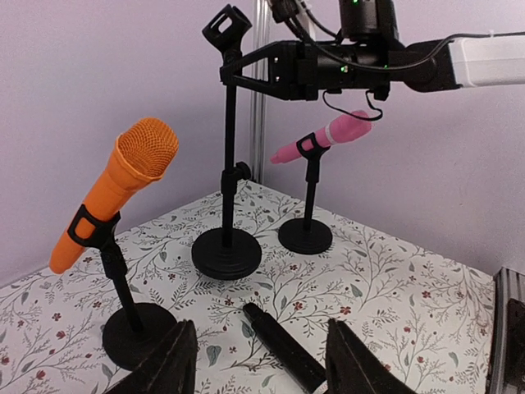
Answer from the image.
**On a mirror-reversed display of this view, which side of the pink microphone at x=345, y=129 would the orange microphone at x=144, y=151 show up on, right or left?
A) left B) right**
B

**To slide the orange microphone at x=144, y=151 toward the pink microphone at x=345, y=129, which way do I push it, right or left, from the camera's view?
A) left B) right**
B

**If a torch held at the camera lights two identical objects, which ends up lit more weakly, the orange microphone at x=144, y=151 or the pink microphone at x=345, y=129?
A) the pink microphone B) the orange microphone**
A

